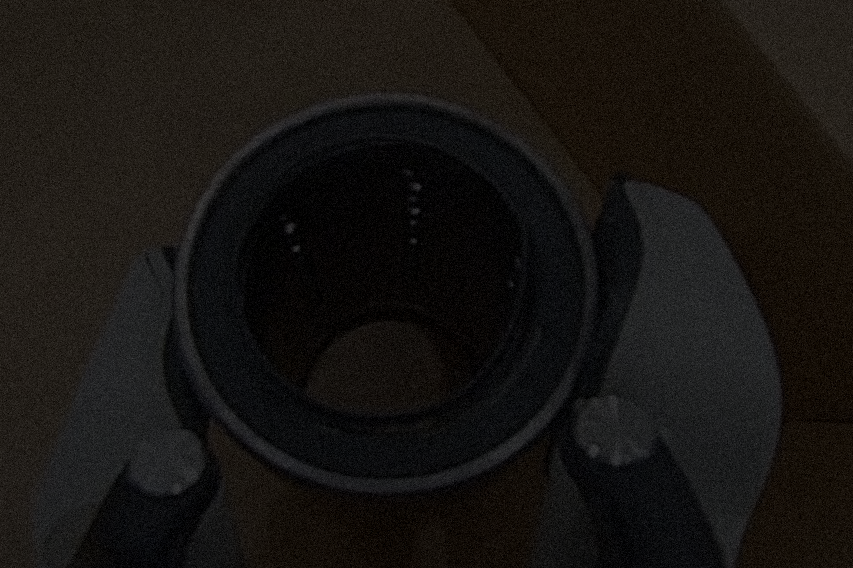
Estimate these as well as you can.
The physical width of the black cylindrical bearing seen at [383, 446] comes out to 2 in.
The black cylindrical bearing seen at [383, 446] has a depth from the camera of 4 in.
